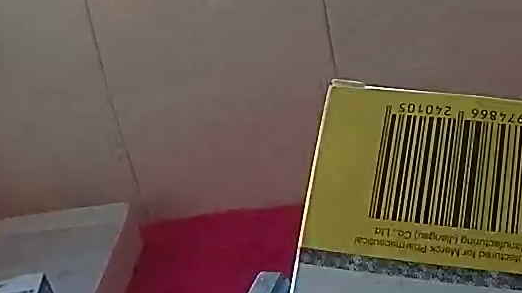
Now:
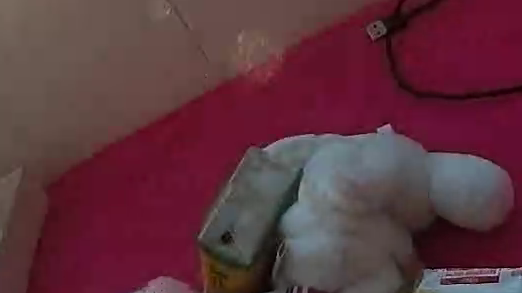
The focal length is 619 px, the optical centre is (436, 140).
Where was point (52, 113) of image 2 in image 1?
[173, 159]
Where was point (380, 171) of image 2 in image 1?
out of view
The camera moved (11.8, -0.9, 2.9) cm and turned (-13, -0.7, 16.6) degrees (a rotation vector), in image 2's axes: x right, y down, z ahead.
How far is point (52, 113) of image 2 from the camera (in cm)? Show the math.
Match in image 1: (173, 159)
Lens distortion: too large to triangulate
Estimated depth ≈ 47.5 cm
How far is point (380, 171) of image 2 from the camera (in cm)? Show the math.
Match in image 1: out of view, so can't triangulate
Estimated depth ≈ 24.9 cm
